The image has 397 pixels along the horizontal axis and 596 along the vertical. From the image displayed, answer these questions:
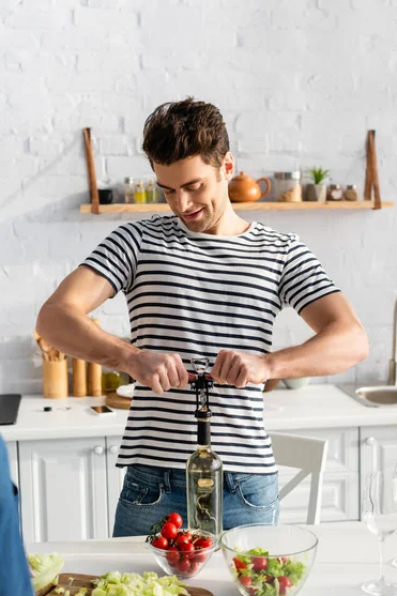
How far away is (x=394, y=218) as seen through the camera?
400 centimetres

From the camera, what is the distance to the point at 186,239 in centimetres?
221

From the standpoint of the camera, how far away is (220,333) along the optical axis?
2101mm

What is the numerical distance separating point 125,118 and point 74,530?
172 cm

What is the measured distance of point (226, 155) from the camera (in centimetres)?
214

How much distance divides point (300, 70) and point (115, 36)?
0.82 meters

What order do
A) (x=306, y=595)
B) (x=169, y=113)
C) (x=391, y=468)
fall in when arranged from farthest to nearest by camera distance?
1. (x=391, y=468)
2. (x=169, y=113)
3. (x=306, y=595)

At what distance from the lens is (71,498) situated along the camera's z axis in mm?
3307

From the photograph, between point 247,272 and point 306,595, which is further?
point 247,272

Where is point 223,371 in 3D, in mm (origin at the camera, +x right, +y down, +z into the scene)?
(51, 152, 1820)

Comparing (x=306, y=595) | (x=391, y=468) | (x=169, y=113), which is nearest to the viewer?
(x=306, y=595)

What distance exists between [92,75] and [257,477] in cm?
224

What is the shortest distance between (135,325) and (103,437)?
121 centimetres

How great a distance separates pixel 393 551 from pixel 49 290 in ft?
7.52

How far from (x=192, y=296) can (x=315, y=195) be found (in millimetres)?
1831

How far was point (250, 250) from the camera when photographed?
2.20 m

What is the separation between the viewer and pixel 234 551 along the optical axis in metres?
1.60

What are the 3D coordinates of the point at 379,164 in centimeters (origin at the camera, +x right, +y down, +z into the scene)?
(81, -60, 396)

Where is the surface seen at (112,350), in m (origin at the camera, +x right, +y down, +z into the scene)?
(-0.19, 0.12, 1.97)

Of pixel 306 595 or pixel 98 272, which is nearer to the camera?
pixel 306 595

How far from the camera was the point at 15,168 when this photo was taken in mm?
3755

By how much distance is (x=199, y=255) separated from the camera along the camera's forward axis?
2180 millimetres

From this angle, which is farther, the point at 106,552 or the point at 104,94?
the point at 104,94
